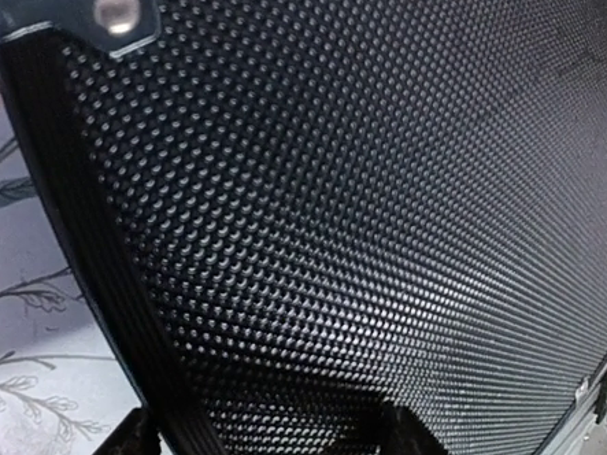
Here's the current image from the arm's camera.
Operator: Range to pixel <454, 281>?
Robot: About 11.1 cm
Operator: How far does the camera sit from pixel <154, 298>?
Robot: About 7.2 cm
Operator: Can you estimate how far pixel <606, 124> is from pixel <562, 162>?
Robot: About 4.4 cm
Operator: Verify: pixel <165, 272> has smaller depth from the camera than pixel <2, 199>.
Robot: Yes
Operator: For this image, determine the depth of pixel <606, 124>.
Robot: About 15.4 cm
